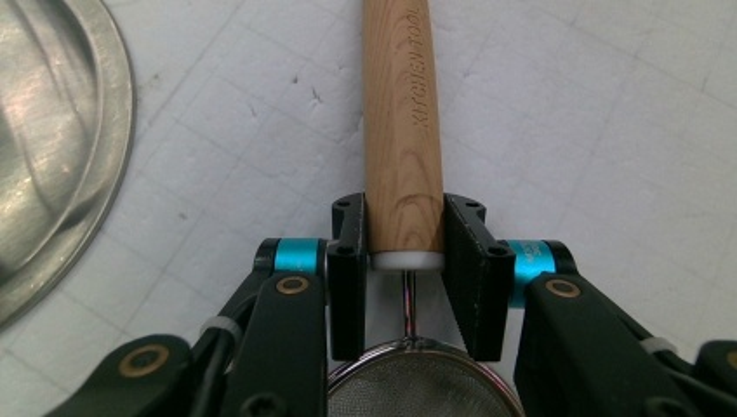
Checking: how far is the spot at (537, 277) from the spot at (529, 136), in inches? 3 inches
Say the depth of the spot at (381, 218). Give it in inches. 3 inches
Need depth of the spot at (484, 325) from the camera. Give it in inches. 3 inches
I'd like the distance from the camera to the spot at (529, 136). Give it in inches. 5 inches
Which sits further from the lens, the spot at (148, 157) or the spot at (537, 277)? the spot at (148, 157)
Estimate how far from the lens the spot at (42, 134) is. Give it in inches. 5 inches
